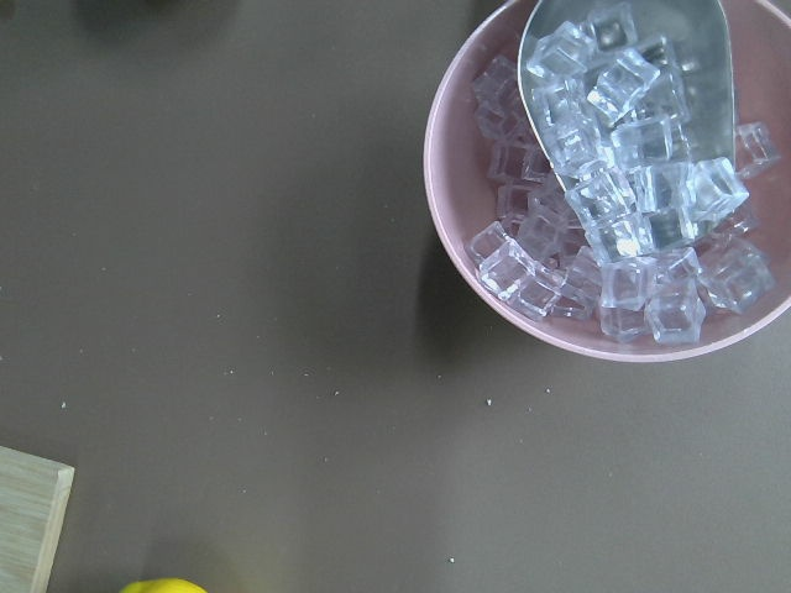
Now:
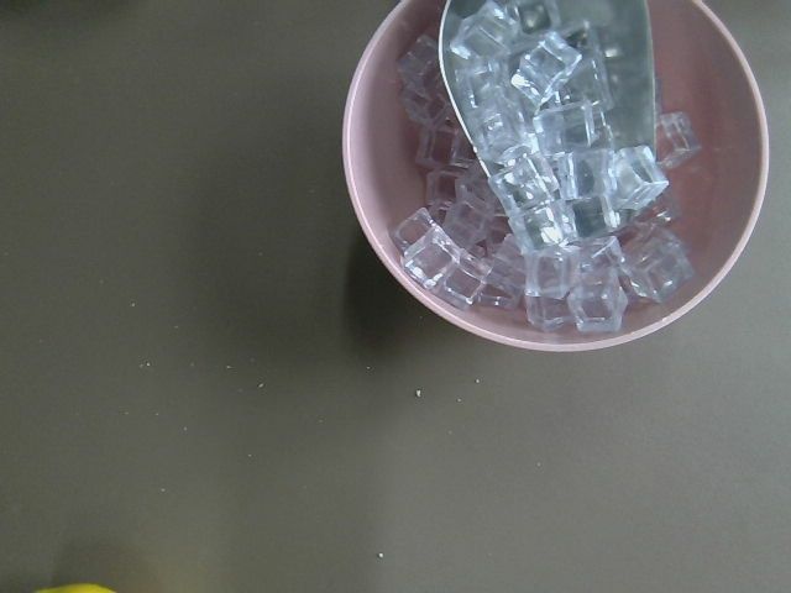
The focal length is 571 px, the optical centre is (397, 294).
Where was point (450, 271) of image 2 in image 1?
[525, 282]
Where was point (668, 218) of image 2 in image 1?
[745, 228]
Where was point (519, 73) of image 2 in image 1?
[596, 90]
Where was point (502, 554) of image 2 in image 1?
[575, 564]
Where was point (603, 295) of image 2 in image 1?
[682, 307]
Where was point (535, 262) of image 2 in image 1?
[611, 274]
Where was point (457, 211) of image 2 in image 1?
[532, 225]
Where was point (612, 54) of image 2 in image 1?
[689, 68]
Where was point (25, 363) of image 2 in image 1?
[119, 369]
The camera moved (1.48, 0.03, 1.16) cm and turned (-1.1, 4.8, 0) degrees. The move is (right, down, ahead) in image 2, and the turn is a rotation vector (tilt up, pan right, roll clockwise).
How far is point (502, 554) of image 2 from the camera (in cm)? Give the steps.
In image 1: (575, 564)
Lens distortion: small
With the camera's turn undone = (575, 564) rotated by (1.1, -4.8, 0) degrees = (522, 545)
Parallax in x = 522 − 502 = 20 px
Pixels from centre = 522 − 397 = 125 px
Depth = (focal length × move right − pixels from centre × move ahead) / parallax = (571 × 1.48 − 125 × 1.16) / 20 = (845.08 − 145) / 20 = 700.08 / 20 = 35.0 cm
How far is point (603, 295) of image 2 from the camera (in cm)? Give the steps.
In image 1: (682, 307)
Lens distortion: small
With the camera's turn undone = (682, 307) rotated by (1.1, -4.8, 0) degrees = (624, 296)
Parallax in x = 624 − 603 = 21 px
Pixels from centre = 624 − 397 = 227 px
Depth = (focal length × move right − pixels from centre × move ahead) / parallax = (571 × 1.48 − 227 × 1.16) / 21 = (845.08 − 263.32) / 21 = 581.76 / 21 = 27.7 cm
